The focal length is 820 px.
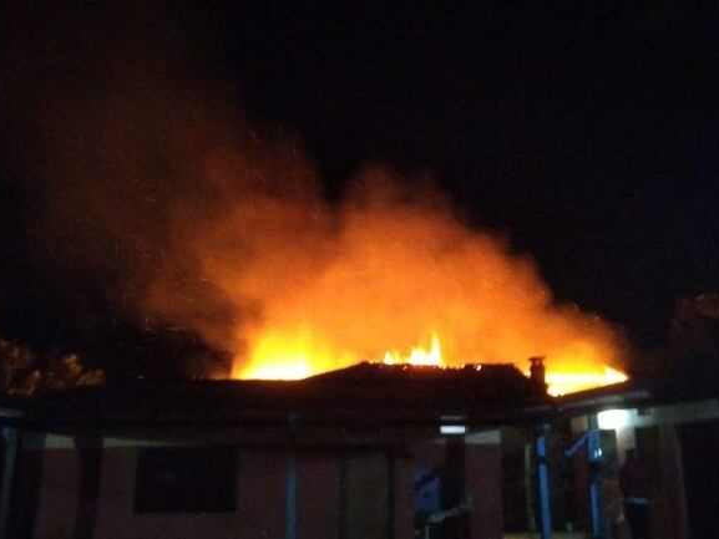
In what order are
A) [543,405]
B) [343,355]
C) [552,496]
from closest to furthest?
[543,405], [552,496], [343,355]

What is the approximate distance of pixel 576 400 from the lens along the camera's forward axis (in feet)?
39.4

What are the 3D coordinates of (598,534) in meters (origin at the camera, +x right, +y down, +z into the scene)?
(3.66, 4.06, 12.38)

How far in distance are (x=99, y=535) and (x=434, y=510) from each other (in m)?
5.58

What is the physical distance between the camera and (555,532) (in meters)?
16.6

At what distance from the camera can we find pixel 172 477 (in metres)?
13.6

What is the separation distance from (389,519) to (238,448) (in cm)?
277

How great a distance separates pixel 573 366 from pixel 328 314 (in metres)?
7.65

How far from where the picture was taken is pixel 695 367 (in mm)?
9828

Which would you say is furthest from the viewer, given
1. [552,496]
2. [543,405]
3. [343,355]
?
[343,355]

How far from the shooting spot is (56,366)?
111ft

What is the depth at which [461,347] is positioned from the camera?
2489 centimetres

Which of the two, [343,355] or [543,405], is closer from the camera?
[543,405]

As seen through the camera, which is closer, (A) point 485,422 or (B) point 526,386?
(A) point 485,422

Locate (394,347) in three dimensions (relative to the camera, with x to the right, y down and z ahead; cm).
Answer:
(106, 237, 2476)

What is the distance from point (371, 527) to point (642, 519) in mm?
4480

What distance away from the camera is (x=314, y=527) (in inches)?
531

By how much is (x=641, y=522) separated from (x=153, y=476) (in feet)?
25.0

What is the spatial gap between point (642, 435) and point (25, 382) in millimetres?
25144

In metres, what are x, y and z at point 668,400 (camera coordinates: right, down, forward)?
(4.19, 1.78, 10.93)

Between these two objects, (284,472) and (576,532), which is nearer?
(284,472)

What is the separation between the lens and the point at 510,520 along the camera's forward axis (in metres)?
17.7

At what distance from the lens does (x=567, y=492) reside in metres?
17.2
